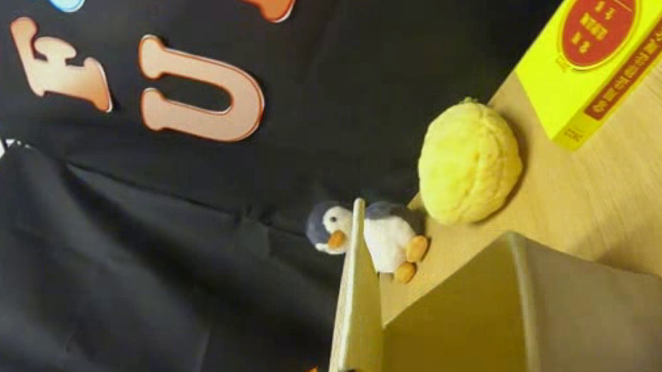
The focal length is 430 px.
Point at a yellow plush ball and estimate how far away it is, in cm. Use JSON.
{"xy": [472, 157], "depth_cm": 49.2}
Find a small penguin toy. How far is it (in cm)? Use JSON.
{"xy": [397, 242], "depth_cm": 73.3}
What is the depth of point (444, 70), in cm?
73.9
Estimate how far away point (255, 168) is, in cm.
107.0
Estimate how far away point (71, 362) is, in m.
0.847
